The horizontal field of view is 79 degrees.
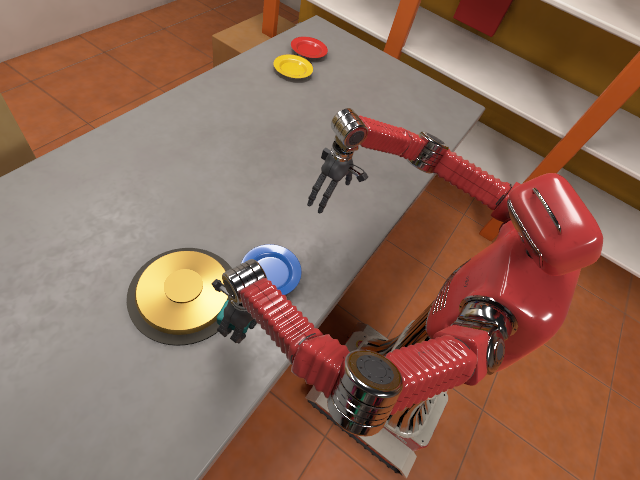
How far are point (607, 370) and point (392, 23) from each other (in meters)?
2.436

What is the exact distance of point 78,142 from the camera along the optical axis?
4.546 feet

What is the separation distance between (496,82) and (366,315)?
1509 mm

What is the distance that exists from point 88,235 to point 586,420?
252.6 cm

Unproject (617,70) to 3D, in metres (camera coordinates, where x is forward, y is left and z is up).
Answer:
(2.216, -1.683, 0.959)

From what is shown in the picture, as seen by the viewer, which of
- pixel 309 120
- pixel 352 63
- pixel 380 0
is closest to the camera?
pixel 309 120

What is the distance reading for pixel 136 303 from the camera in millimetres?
1065

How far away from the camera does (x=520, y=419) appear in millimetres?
2043

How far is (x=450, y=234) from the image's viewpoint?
8.820 feet

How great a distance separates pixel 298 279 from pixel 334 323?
39.78 inches

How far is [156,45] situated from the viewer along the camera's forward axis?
327.9 centimetres

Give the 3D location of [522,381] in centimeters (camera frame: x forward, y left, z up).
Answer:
(216.7, -112.1, -78.3)

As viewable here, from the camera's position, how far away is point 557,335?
238.2 centimetres

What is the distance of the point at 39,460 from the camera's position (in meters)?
0.861

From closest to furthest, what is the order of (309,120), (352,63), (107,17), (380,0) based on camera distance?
(309,120) → (352,63) → (380,0) → (107,17)

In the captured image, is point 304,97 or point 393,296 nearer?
point 304,97

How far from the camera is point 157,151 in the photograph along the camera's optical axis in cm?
143.0

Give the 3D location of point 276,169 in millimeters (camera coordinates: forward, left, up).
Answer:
(1490, 165, 268)

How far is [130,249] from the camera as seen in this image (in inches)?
46.80

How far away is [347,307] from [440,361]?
5.066 feet

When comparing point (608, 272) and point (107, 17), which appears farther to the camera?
point (107, 17)

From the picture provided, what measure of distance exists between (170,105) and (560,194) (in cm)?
142.4
